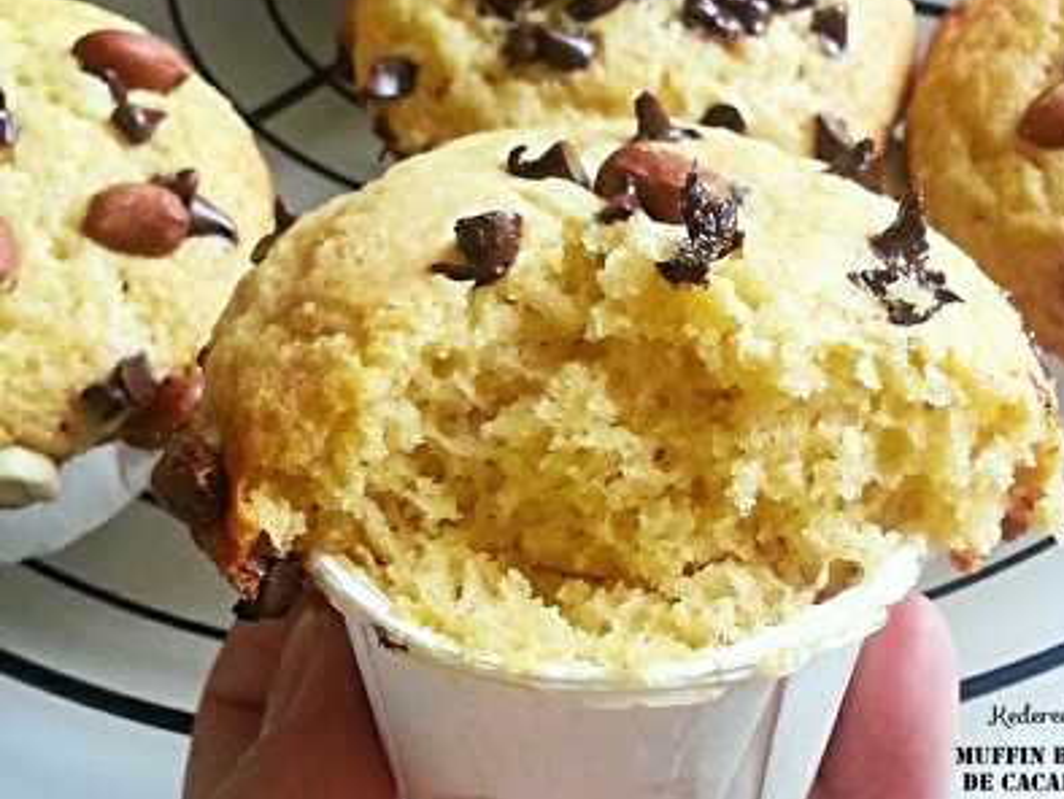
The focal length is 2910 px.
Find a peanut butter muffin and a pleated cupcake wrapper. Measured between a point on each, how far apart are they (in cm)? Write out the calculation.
Peanut butter muffin: at (611, 395), depth ~ 29.4 cm
Pleated cupcake wrapper: at (611, 738), depth ~ 27.9 cm
Gap across the image ~ 3.2 cm
Depth gap = 29.4 - 27.9 = 1.5 cm
Straight-line distance = sqrt(gap across the image**2 + depth gap**2) = sqrt(3.2**2 + 1.5**2) = 3.5 cm
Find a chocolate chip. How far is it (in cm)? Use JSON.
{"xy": [906, 268], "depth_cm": 28.8}
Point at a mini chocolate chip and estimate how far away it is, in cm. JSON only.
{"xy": [703, 230], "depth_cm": 28.3}
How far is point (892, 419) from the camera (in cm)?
28.5
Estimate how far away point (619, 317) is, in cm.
28.8
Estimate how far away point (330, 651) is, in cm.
32.4
